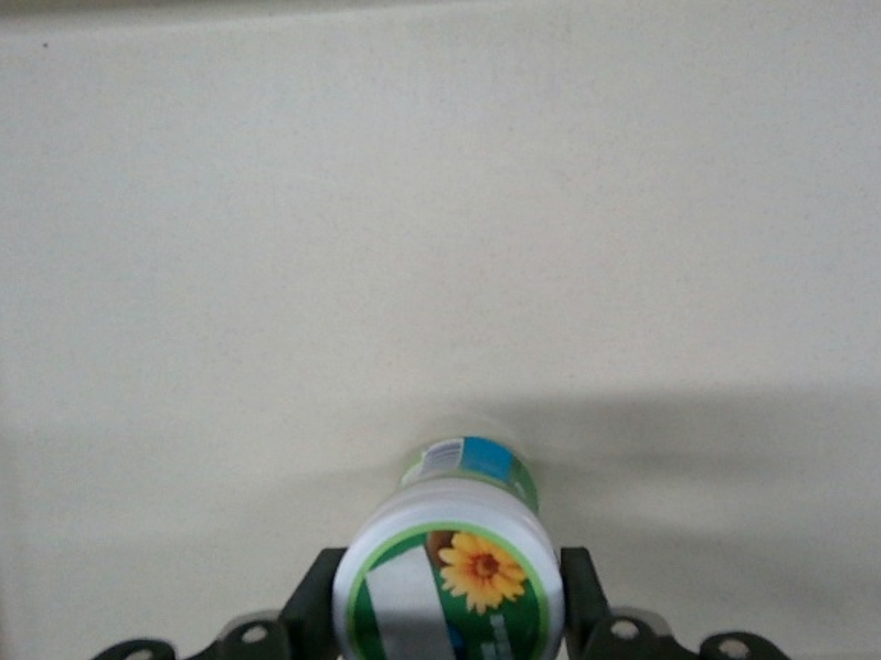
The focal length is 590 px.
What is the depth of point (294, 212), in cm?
20.9
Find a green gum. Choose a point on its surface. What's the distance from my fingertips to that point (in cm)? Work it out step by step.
Where the fingertips would meet: at (456, 568), depth: about 15.5 cm
Green gum: at (450, 610), depth: about 13.0 cm
Forward = object depth - fingertip depth = 13.0 - 15.5 = -2.5 cm
Right of the fingertips: about 0.0 cm
Down from the fingertips: about 0.1 cm
Total distance = sqrt(forward^2 + right^2 + down^2) = sqrt((-2.5)^2 + 0.0^2 + 0.1^2) = 2.5 cm
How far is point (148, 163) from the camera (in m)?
0.209
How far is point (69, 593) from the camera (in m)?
0.227
